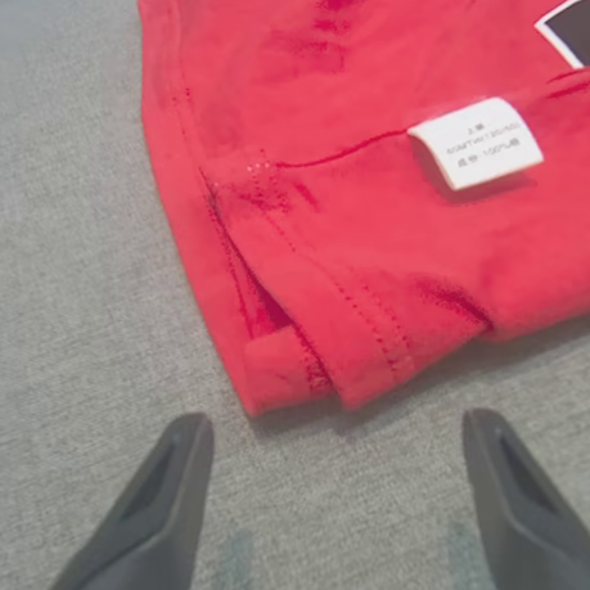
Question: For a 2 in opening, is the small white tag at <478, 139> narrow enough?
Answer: yes

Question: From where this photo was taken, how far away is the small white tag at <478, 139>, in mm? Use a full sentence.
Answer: From the viewpoint of this photo, the small white tag at <478, 139> is 170 mm away.

